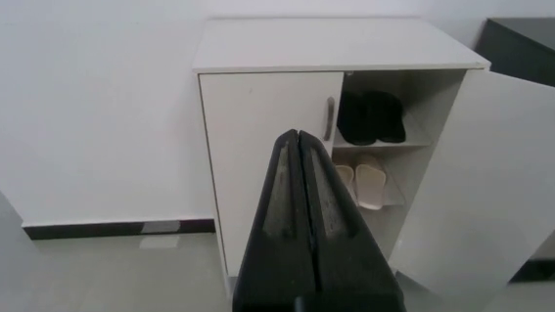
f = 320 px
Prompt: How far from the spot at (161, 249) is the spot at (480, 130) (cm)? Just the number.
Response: 94

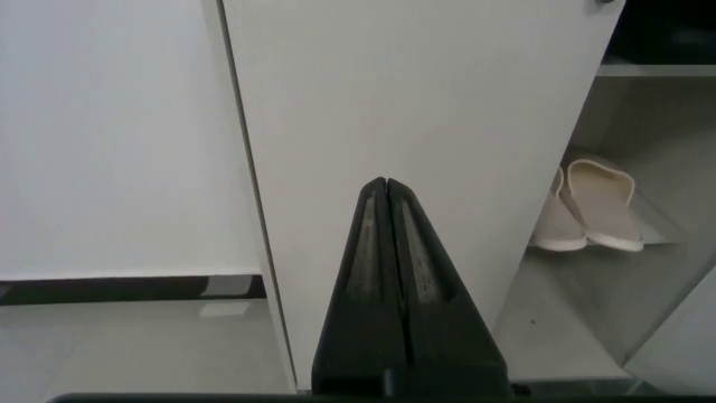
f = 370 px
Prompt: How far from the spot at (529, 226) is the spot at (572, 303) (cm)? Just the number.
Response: 35

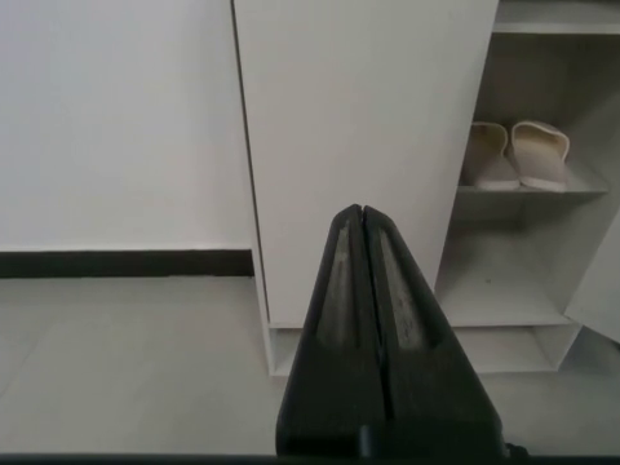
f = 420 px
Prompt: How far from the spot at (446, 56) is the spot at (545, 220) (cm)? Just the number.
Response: 42

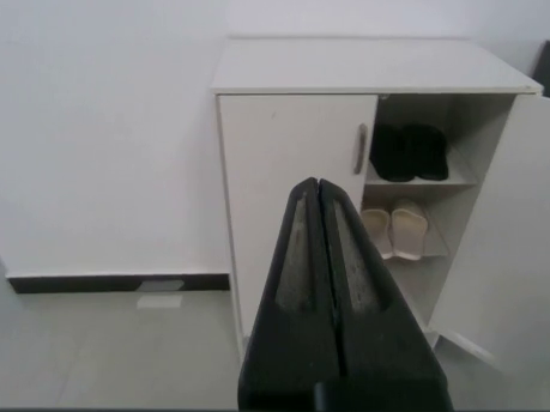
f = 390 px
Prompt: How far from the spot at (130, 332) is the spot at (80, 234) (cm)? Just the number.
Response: 29

